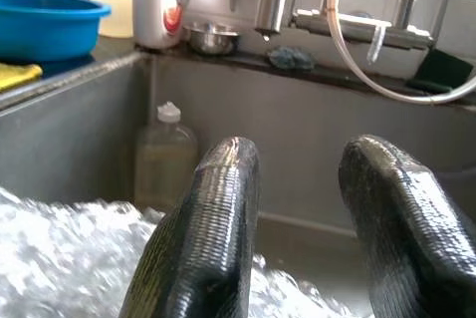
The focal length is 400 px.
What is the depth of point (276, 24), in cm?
35.6
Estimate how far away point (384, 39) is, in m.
0.52
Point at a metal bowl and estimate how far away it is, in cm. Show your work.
Location: (209, 39)
Endpoints: (188, 38), (238, 38)
Size in pixels = 238 - 188 = 50 px
Actual size ≈ 6.9 cm
Depth = focal length · actual size / size in pixels = 400 · 6.9 / 50 = 55.2 cm
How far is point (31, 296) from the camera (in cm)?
11.7
